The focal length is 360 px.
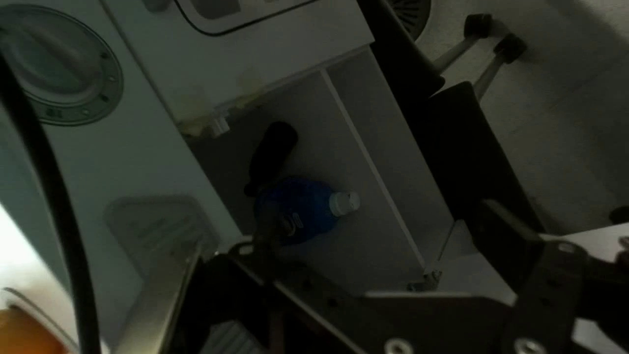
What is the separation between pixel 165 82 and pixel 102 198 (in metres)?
0.076

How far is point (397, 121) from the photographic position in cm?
44.4

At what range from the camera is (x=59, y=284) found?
0.461ft

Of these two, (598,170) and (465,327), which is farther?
(598,170)

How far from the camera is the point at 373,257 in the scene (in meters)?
0.399

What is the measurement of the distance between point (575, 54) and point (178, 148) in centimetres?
89.0

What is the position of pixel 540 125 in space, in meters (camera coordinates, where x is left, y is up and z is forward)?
(-0.541, 0.126, 0.862)

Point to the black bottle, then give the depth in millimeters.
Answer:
[271,153], 408 millimeters

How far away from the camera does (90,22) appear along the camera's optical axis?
17.5cm

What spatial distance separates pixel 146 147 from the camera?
18.0 centimetres

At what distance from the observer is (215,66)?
23.3 cm

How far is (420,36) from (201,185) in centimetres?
86.1

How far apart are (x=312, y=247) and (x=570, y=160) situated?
75.4cm

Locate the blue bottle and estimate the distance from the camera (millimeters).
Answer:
(309,208), 387 millimeters

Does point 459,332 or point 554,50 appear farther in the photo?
point 554,50

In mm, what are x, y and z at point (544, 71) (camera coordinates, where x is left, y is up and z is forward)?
(-517, 241, 812)

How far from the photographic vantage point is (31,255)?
0.140 meters

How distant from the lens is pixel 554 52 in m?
0.788

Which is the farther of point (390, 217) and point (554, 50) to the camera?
point (554, 50)
